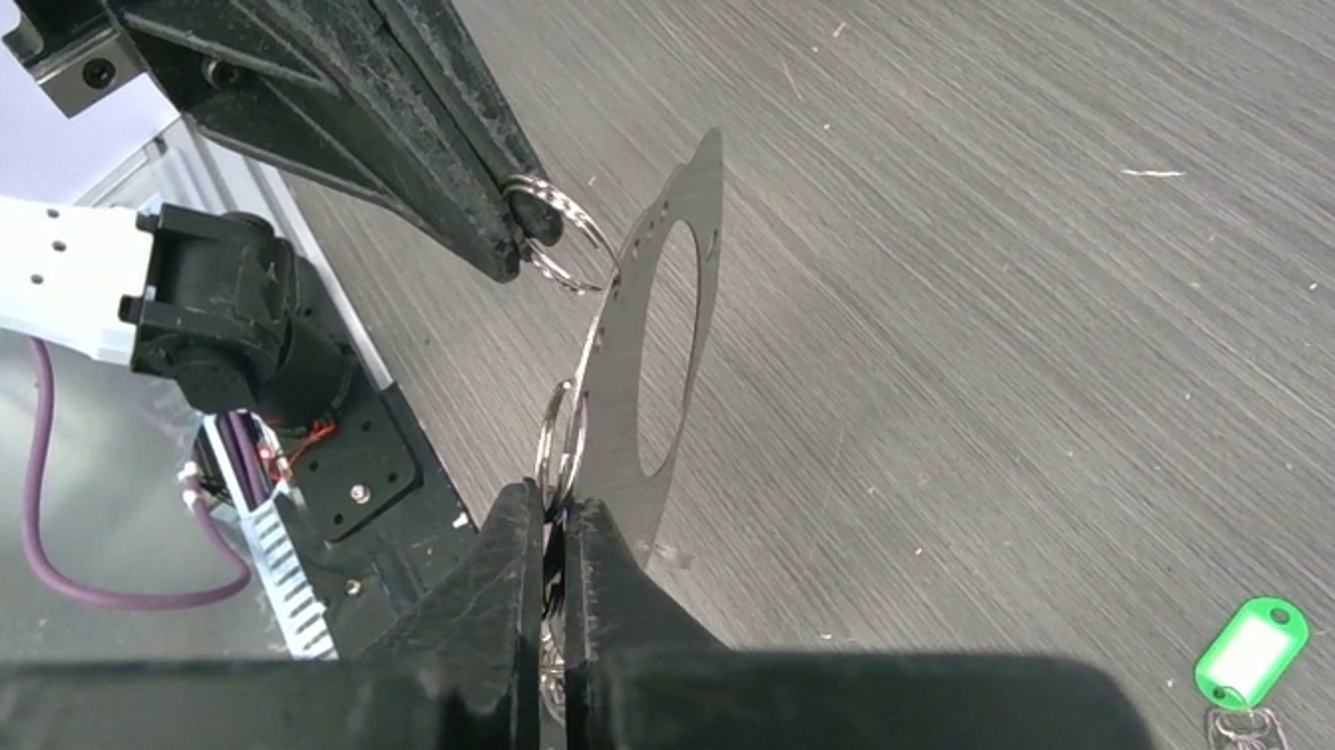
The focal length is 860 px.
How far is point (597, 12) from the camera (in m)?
0.570
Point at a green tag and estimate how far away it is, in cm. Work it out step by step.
Position in the image: (1258, 645)
Endpoints: (1213, 700), (1289, 606)
Span in the image = sqrt((1289 - 1213)**2 + (700 - 606)**2) = 121 px
True span ~ 4.7 cm
Depth = focal length * true span / span in the image = 860 * 4.7 / 121 = 33.4 cm
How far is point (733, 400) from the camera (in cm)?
44.2
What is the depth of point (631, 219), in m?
0.503
